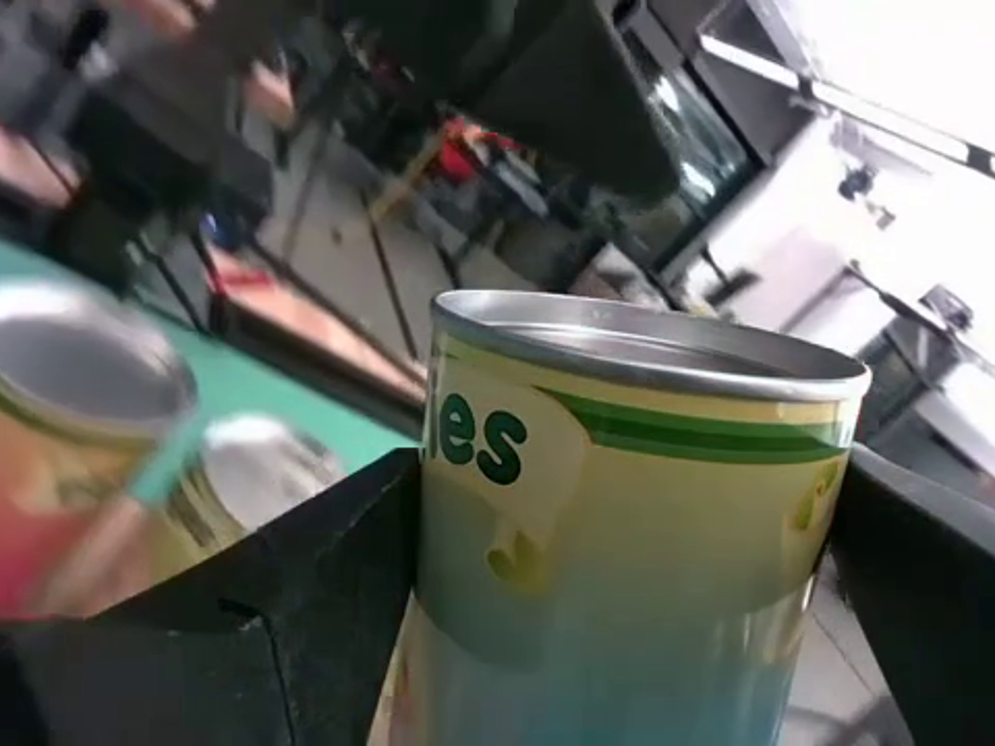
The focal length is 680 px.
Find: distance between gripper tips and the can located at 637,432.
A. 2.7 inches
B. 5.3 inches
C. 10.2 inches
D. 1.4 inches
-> D
